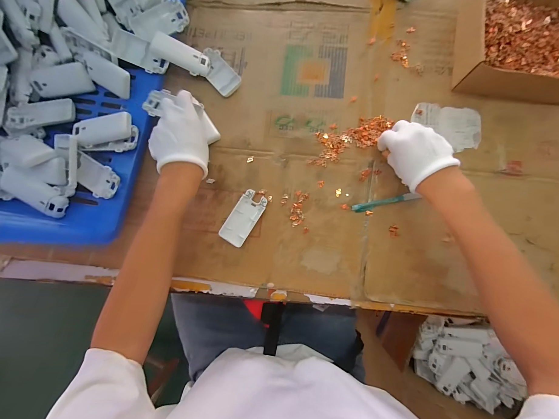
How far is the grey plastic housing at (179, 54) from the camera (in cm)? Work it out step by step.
Edges: (151, 40), (209, 70)
Physical size ≈ 11.6 cm
Size in pixels = √((209 − 151)² + (70 − 40)²) = 65 px
Focal length ≈ 240 px
Distance = focal length × physical size / size in pixels = 240 × 11.6 / 65 = 42.8 cm
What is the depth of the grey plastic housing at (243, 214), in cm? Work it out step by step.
Edges: (263, 195), (231, 244)
Physical size ≈ 10.1 cm
Size in pixels = √((263 − 231)² + (244 − 195)²) = 59 px
Distance = focal length × physical size / size in pixels = 240 × 10.1 / 59 = 41.1 cm
